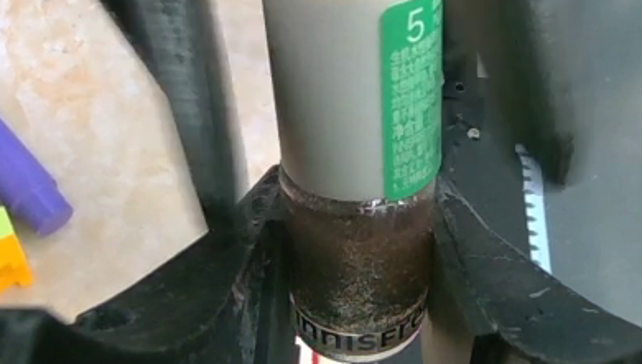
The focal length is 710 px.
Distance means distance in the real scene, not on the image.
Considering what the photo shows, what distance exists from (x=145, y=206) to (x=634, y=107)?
39.6 centimetres

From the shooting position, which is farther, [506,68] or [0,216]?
[0,216]

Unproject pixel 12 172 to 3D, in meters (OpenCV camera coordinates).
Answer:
(-0.182, -0.007, 0.431)

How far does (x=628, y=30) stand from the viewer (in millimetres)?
622

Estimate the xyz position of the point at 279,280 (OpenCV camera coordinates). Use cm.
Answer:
(-0.6, 1.4, 10.5)

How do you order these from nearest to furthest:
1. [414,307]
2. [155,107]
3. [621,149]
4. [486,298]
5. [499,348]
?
[499,348], [486,298], [414,307], [155,107], [621,149]

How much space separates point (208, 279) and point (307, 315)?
3.0 cm

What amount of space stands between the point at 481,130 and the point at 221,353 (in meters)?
0.486

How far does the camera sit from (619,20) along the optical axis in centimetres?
62.8

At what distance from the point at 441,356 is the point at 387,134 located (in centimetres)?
3.1

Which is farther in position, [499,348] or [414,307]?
[414,307]

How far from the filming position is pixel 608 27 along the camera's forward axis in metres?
0.619

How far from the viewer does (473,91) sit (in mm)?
547

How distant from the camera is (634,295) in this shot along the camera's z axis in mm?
491

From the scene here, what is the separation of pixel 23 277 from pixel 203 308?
0.377 meters

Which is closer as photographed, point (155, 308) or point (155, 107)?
point (155, 308)

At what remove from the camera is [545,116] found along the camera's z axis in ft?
0.293

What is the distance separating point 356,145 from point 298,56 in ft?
0.047

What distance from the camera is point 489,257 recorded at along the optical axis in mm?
98

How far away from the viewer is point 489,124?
0.538 metres

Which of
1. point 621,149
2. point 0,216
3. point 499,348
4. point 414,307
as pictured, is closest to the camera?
point 499,348

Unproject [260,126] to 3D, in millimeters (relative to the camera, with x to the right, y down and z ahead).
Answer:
(-42, -41, 510)

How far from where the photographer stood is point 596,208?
52.1 cm
